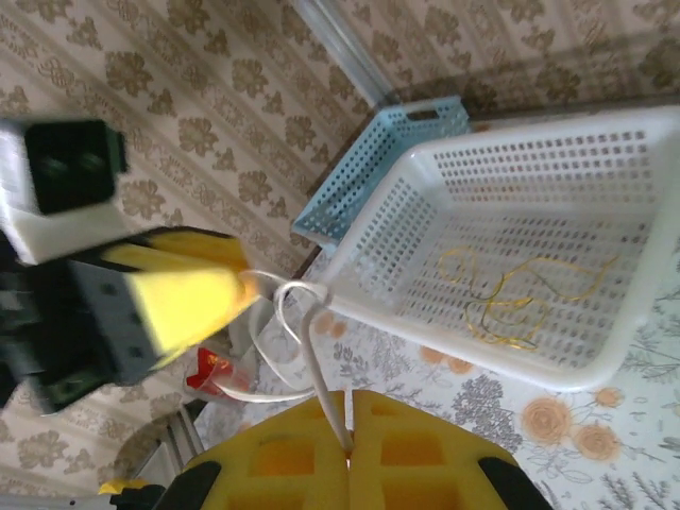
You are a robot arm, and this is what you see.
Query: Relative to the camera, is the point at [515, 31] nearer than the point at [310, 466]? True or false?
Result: false
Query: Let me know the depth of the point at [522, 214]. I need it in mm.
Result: 512
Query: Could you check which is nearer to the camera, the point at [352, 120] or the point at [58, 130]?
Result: point at [58, 130]
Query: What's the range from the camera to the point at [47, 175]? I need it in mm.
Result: 177
